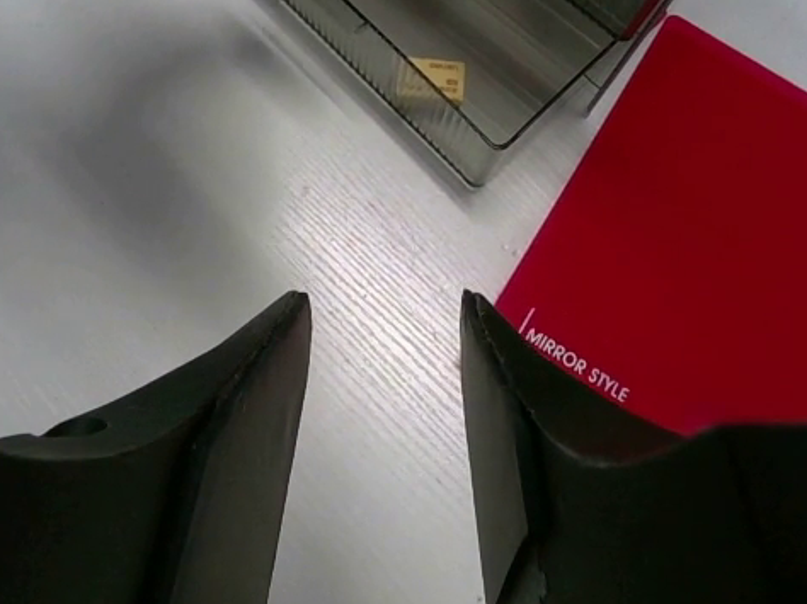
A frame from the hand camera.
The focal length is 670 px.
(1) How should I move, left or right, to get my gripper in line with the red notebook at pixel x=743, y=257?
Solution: Right.
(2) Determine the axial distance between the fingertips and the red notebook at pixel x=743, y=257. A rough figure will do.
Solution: 0.13 m.
